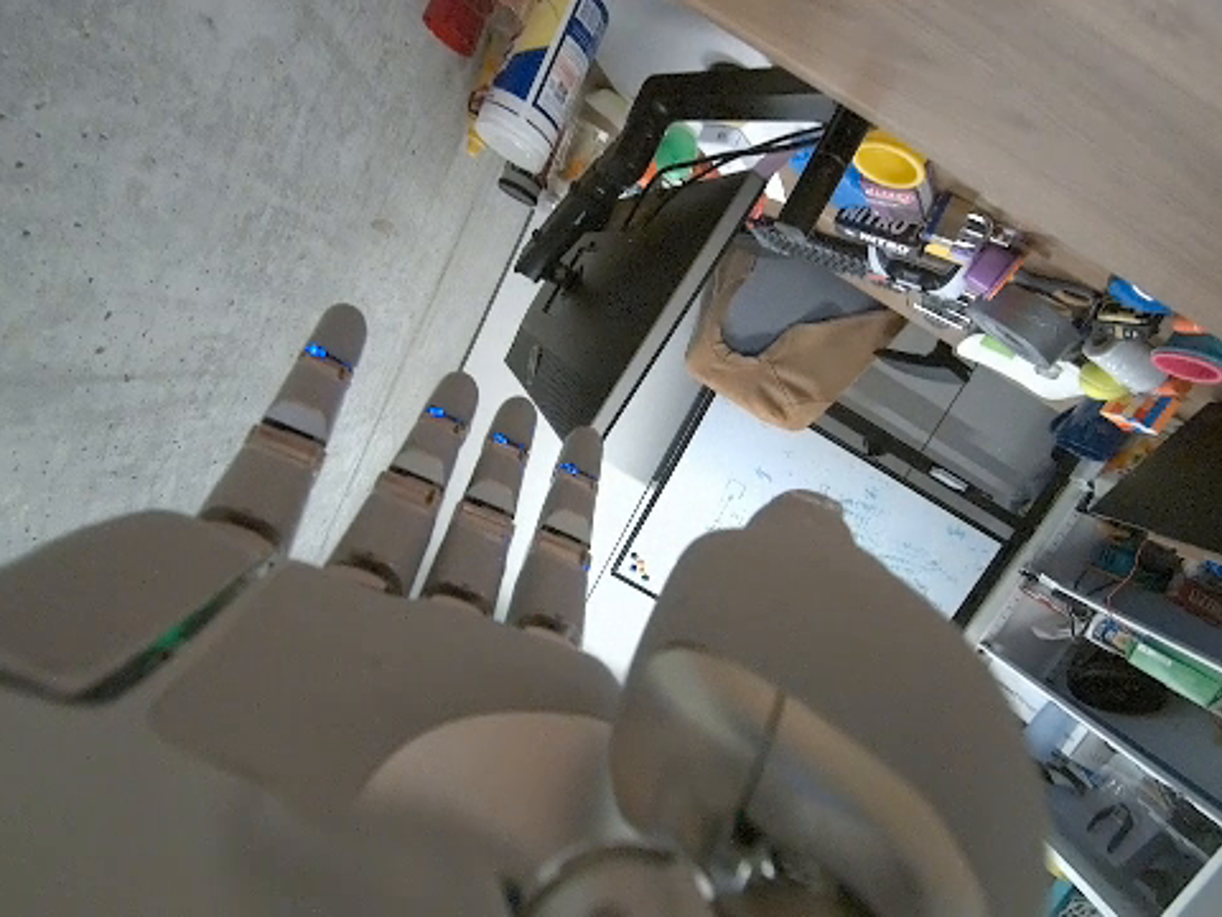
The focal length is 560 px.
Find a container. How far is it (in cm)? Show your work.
Pixel: (523, 118)
Edge pixels: (506, 57), (577, 92)
Size in pixels = sqrt((577 - 506)^2 + (92 - 57)^2) = 79 px
True size ≈ 9.8 cm
Distance = focal length * true size / size in pixels = 560 * 9.8 / 79 = 69.5 cm
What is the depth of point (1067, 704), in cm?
179.8
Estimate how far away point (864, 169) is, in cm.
68.8
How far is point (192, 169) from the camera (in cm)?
54.4
